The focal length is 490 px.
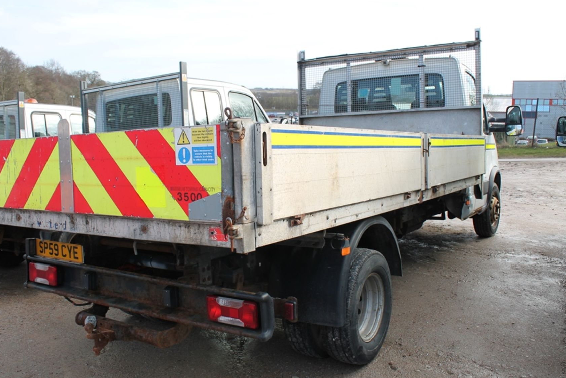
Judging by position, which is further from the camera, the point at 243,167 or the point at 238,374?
the point at 238,374

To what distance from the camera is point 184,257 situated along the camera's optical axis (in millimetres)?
2896

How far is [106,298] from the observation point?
3221 mm

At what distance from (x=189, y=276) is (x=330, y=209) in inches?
38.3

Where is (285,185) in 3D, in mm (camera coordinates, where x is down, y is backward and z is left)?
(-16, -2494, -12)

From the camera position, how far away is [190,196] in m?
2.50

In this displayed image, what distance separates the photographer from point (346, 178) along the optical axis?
9.89 ft

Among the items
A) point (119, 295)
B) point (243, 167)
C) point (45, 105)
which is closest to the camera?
point (243, 167)

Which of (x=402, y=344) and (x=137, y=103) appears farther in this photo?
(x=137, y=103)

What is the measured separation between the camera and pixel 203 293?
9.41ft

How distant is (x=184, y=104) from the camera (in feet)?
18.0

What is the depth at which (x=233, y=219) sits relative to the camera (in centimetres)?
233

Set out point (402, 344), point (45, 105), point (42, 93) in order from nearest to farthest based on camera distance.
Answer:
point (402, 344), point (45, 105), point (42, 93)

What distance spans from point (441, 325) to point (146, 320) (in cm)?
254

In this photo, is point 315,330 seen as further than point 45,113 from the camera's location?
No

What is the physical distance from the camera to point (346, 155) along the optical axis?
3.02 meters

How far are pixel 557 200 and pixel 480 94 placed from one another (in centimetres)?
743

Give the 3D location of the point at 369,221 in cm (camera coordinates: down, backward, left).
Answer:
(23, -349, -61)

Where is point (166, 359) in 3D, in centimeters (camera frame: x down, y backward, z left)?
(129, -367, 89)

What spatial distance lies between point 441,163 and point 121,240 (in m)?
3.00

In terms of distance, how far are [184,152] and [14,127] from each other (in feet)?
23.1

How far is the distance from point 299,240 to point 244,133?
99 cm

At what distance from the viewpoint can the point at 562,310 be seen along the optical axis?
467 cm
